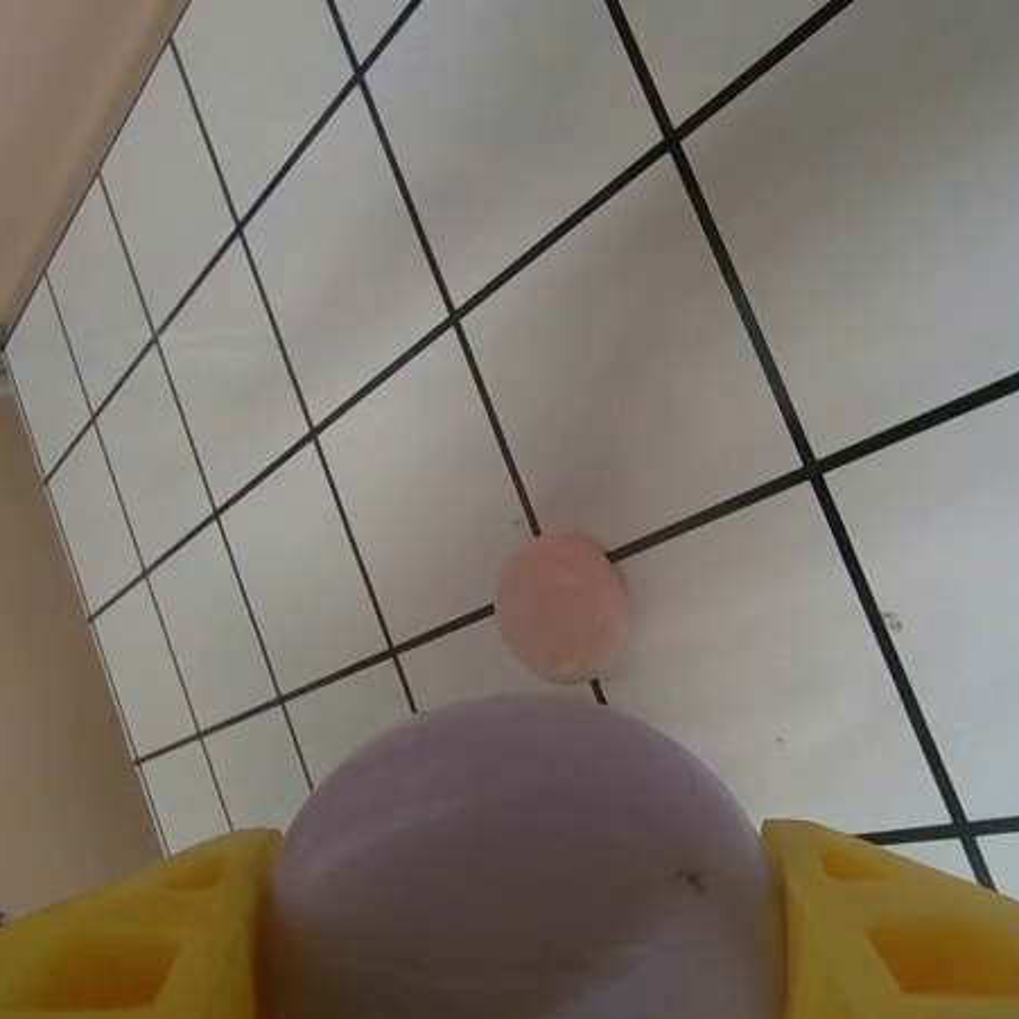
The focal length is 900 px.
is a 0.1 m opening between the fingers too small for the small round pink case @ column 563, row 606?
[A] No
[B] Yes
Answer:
A
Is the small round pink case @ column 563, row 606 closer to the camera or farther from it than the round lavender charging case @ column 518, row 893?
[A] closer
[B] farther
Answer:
B
